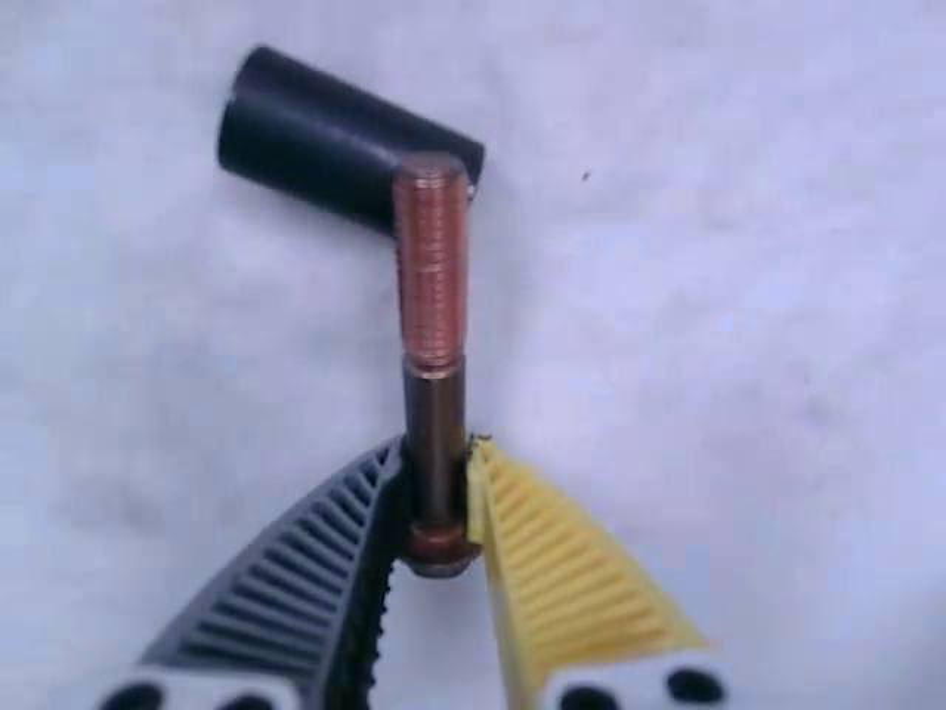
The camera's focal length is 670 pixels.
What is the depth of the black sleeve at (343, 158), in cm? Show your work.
Real size ≈ 1.8 cm
Endpoints: (321, 208), (371, 96)
Size in the image = √((371 - 321)² + (208 - 96)²) = 123 px
Distance = focal length · real size / size in the image = 670 · 1.8 / 123 = 9.8 cm
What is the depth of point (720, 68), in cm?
10.6
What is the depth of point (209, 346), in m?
0.123
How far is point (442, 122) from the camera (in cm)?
10.8
